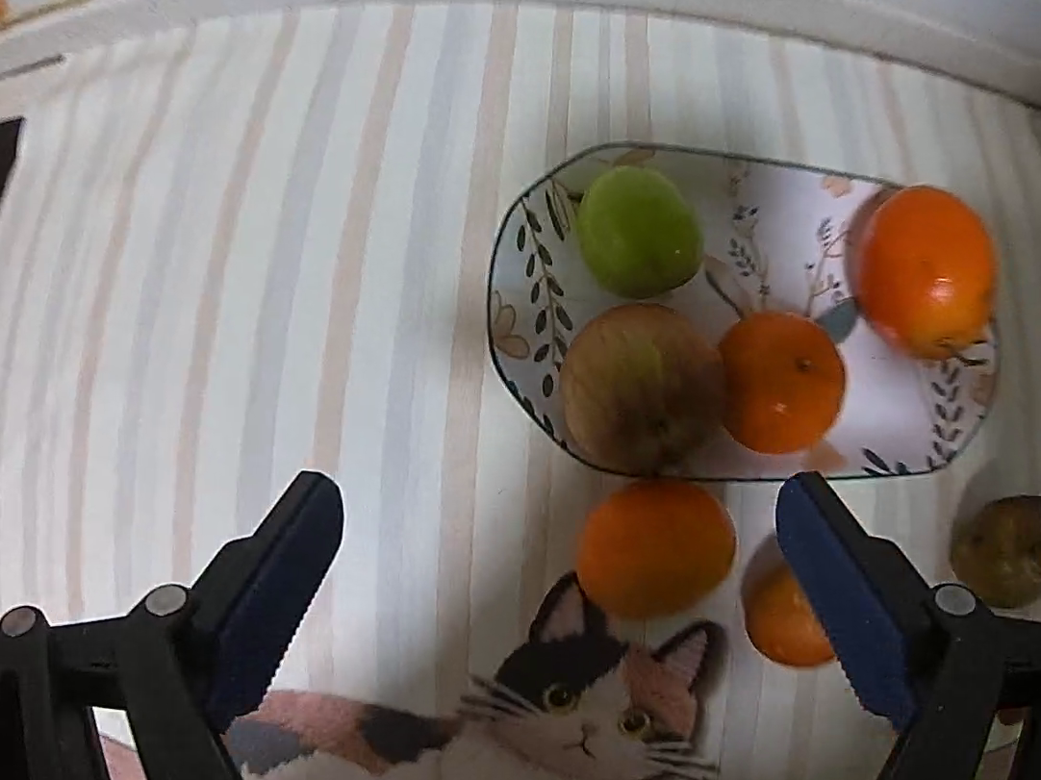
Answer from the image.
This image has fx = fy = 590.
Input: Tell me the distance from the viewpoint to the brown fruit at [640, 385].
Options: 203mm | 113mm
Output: 203mm
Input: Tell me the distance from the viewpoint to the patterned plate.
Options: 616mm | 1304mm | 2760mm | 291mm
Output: 291mm
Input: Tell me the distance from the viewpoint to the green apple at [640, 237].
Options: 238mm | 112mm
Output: 238mm
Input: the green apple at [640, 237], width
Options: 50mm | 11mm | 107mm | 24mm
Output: 50mm
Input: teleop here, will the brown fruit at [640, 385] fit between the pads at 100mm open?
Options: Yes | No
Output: Yes
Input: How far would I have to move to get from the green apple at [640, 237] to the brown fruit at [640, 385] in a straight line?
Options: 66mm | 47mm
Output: 66mm
